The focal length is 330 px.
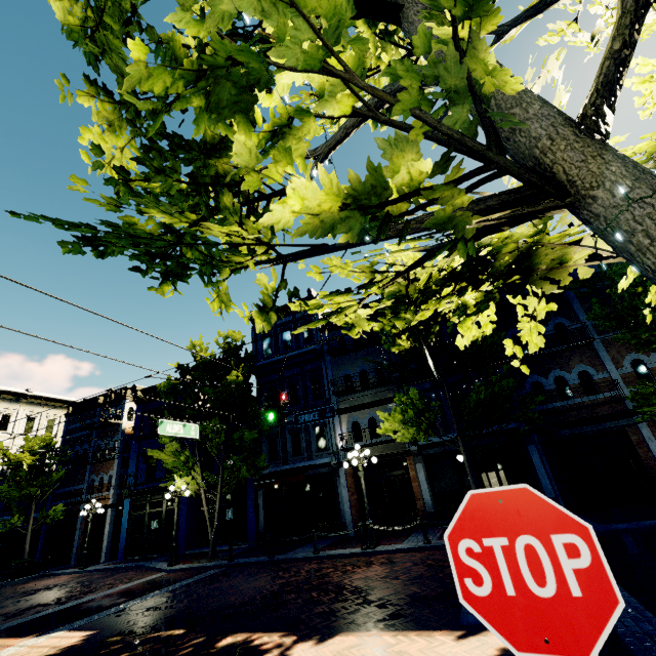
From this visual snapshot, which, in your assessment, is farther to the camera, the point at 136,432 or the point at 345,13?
the point at 136,432

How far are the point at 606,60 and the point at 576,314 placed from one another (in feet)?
61.0

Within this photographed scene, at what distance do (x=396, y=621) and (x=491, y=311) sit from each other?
244 inches

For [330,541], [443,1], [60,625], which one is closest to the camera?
[443,1]

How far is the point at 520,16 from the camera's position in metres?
2.36

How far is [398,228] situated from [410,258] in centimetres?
1077

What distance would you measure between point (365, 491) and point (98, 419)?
24.7m

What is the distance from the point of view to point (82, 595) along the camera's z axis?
1255 cm

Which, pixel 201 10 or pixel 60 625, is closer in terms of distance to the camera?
pixel 201 10

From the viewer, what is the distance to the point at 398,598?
7.02 m

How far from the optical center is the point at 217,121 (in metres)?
1.06

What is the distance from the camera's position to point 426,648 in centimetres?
480

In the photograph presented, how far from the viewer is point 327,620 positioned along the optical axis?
6.40m

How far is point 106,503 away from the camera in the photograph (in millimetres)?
23547

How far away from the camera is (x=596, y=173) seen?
105 centimetres

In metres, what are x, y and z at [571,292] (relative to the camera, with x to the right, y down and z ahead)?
(12.06, -1.75, 16.25)

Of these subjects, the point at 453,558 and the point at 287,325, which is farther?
the point at 287,325

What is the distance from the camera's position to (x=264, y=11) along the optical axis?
3.31 feet

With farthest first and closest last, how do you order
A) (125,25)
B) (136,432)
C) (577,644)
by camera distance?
1. (136,432)
2. (125,25)
3. (577,644)

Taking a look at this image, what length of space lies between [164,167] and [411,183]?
5.57 ft

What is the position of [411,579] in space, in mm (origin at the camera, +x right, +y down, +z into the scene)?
(2077, 6257, 8156)

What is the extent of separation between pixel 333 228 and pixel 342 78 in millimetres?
459

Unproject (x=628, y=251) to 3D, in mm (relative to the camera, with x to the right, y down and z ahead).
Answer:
(930, -236, 1014)
